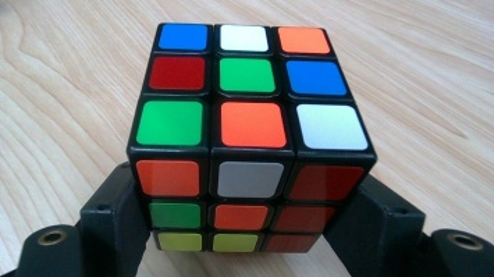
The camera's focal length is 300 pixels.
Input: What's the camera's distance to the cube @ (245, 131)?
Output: Roughly 2.5 inches.
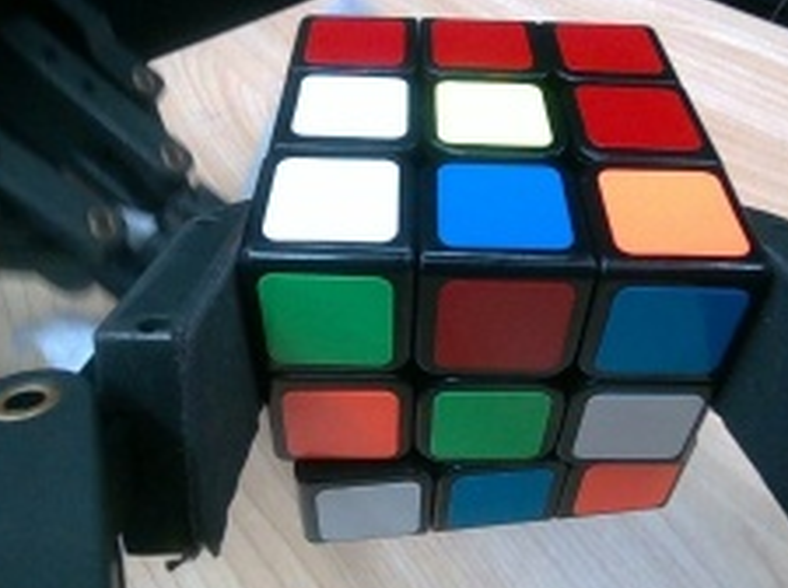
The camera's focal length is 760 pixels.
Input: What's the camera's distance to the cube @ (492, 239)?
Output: Roughly 2.9 inches.
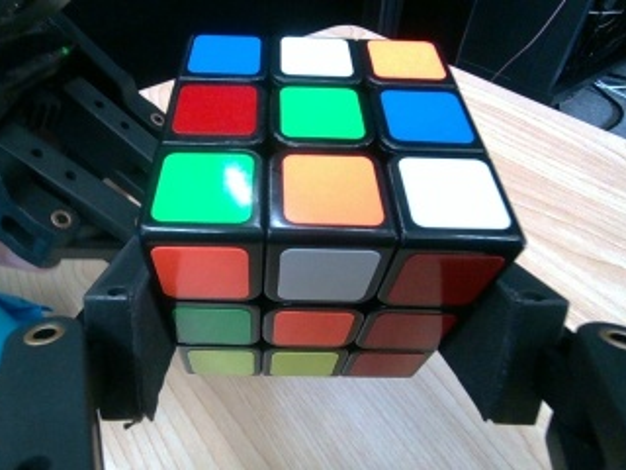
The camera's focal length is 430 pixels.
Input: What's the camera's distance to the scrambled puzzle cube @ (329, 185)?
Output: Roughly 2.3 inches.
